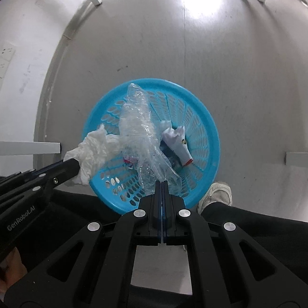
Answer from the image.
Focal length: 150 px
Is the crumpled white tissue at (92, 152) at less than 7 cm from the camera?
No
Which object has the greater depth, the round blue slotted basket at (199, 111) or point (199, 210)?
Point (199, 210)
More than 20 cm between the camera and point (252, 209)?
Yes
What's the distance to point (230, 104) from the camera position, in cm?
44.6 cm
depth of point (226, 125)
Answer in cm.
45.2 cm
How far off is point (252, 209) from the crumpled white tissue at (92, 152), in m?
0.565 m
